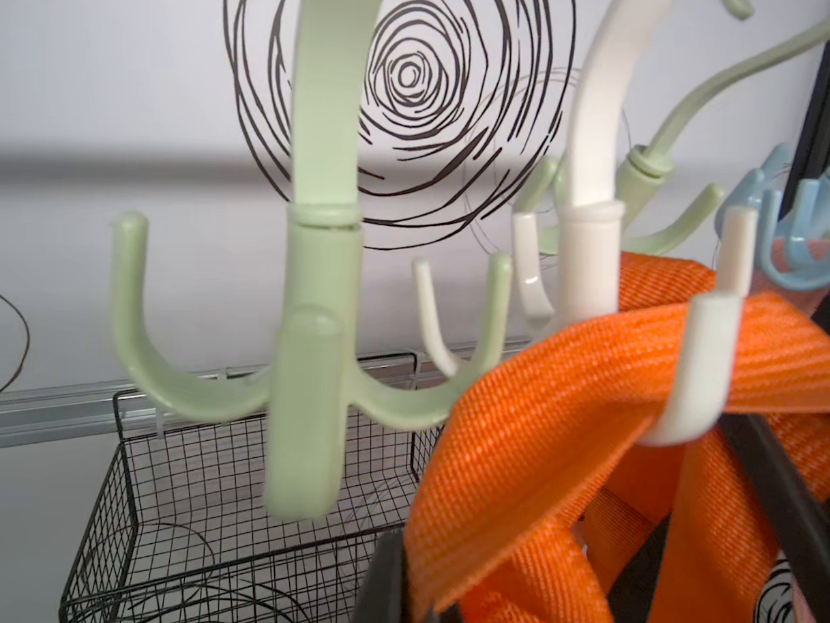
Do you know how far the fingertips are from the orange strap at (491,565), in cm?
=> 2.4 cm
